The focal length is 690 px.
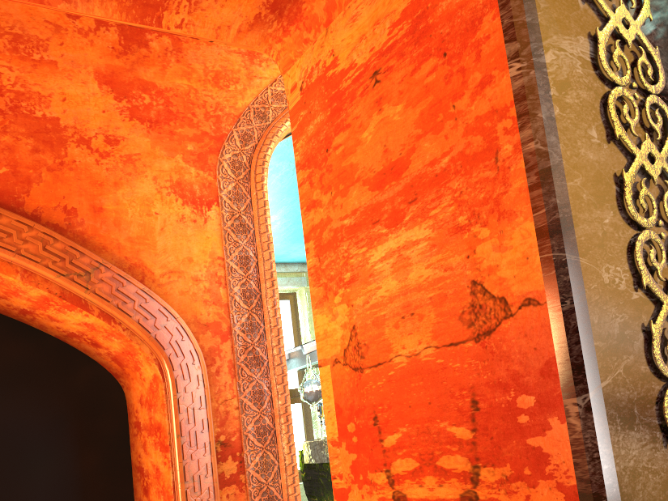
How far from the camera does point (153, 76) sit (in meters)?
4.58

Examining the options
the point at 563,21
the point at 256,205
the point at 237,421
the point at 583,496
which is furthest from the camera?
the point at 256,205

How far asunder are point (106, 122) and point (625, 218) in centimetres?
355

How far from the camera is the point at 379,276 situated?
6.28 feet

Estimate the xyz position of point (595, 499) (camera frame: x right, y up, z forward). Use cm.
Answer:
(49, -47, 121)

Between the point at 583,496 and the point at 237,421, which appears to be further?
the point at 237,421

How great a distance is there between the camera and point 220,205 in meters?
4.53

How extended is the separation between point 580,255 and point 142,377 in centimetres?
351

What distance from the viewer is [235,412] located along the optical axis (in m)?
4.24

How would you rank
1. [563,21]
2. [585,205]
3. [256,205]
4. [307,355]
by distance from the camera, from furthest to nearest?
[307,355] > [256,205] > [563,21] > [585,205]

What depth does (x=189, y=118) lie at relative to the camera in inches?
181

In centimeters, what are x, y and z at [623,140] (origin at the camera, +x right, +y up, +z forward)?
(64, 25, 147)

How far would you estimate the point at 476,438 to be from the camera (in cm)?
153

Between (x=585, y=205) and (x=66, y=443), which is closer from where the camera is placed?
(x=585, y=205)

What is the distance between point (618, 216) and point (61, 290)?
330 cm

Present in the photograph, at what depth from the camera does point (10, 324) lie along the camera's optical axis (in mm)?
4665

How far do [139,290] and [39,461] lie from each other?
48.9 inches

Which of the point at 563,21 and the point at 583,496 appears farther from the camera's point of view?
the point at 563,21

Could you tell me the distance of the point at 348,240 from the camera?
207 cm

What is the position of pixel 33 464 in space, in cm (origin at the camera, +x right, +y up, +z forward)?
(-167, -126, 450)

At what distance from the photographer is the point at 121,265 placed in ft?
13.8

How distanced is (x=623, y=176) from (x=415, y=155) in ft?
1.77

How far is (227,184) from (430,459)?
3.16 m
